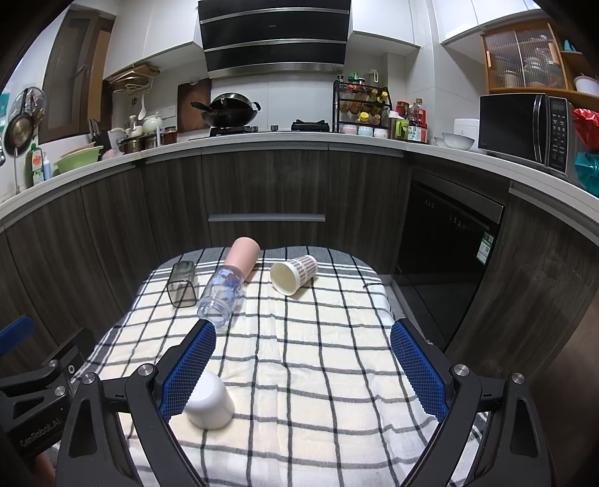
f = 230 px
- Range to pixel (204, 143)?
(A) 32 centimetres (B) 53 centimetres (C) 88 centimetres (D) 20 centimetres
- C
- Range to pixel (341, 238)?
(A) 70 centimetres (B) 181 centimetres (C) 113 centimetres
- C
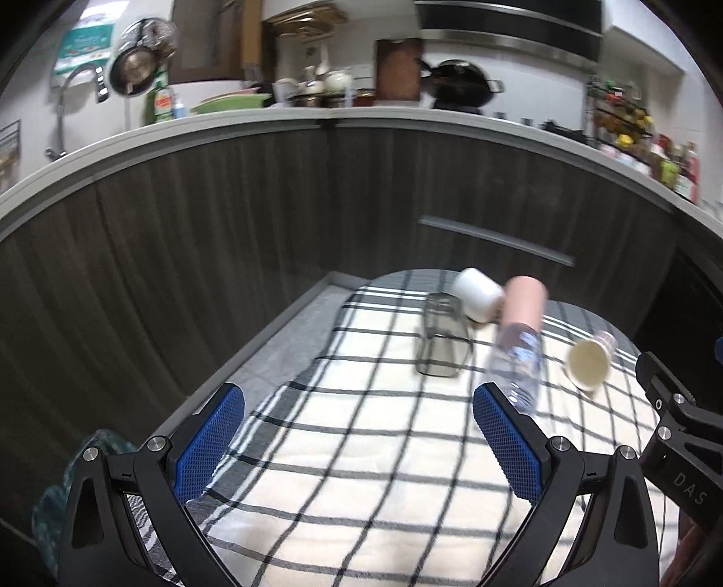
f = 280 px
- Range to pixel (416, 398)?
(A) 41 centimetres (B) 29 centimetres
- B
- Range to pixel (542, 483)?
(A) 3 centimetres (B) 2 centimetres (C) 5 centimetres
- C
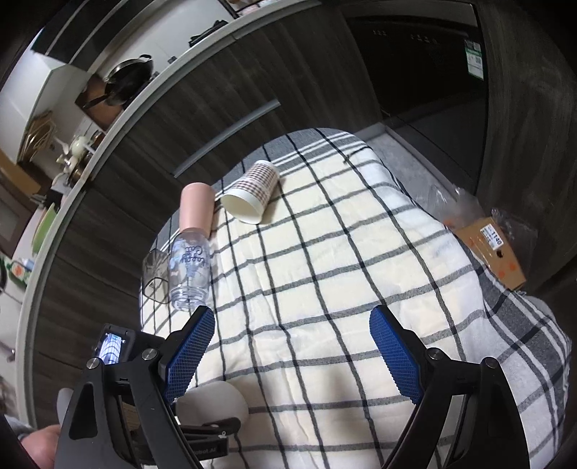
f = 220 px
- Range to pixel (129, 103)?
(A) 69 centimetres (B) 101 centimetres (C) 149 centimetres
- A
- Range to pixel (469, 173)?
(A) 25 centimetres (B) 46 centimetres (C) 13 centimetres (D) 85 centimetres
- B
